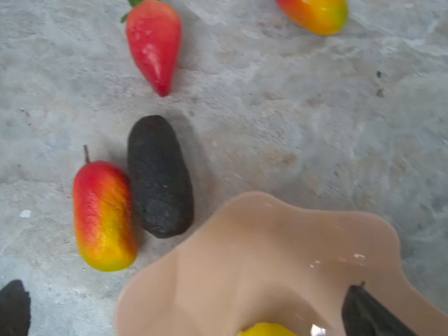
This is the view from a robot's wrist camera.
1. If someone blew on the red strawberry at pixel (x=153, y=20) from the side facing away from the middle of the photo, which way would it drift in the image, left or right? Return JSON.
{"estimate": "right"}
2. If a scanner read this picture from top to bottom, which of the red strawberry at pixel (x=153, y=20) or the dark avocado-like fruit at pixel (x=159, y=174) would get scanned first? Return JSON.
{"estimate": "the red strawberry"}
